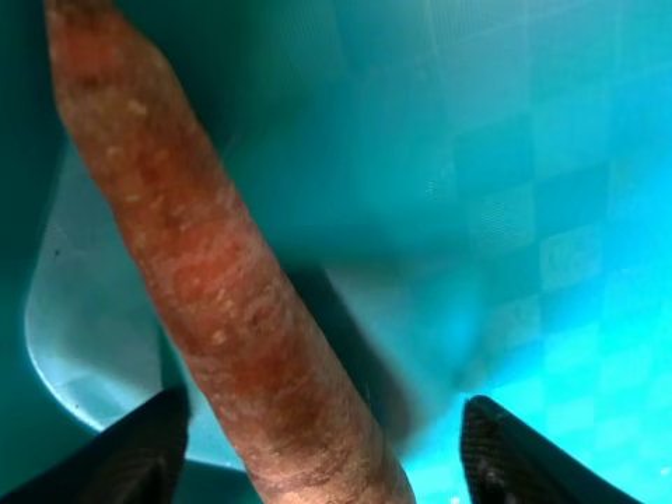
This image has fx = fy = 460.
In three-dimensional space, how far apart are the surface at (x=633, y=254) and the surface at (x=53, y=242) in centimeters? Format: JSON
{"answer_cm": 10.4}
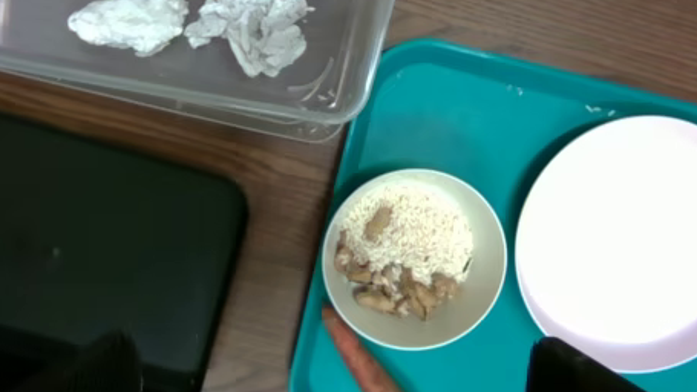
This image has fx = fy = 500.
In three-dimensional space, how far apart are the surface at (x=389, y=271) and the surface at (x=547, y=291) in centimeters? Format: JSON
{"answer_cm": 12.5}
